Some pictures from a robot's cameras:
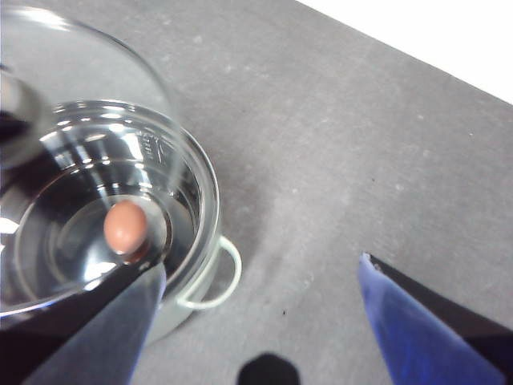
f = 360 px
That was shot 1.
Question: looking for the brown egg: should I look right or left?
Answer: Left.

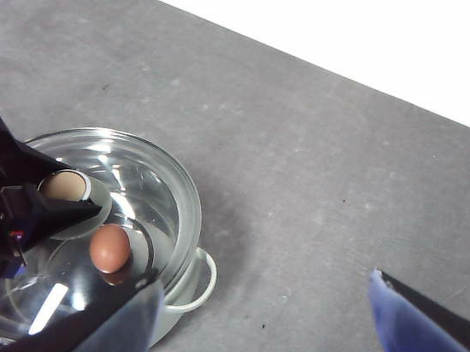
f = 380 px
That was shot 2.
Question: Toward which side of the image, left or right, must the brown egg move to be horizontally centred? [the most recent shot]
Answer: Right.

